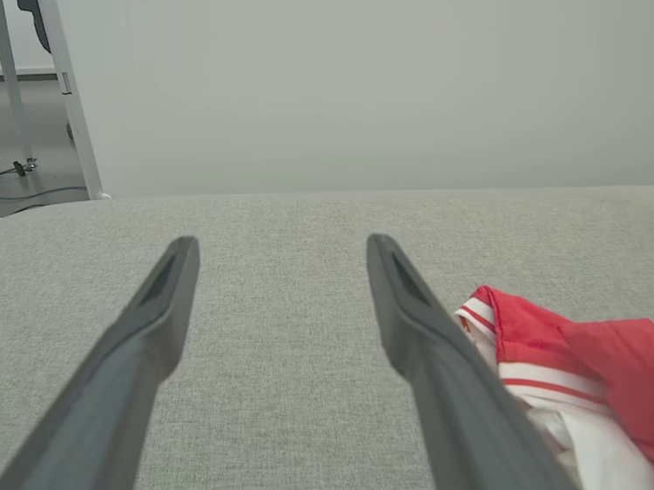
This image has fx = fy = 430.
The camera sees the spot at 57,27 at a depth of 56.0cm.
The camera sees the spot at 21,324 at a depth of 28.4cm.
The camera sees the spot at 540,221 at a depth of 43.0cm.
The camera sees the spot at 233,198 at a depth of 46.6cm.
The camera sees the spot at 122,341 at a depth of 6.8cm.
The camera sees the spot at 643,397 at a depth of 21.3cm.
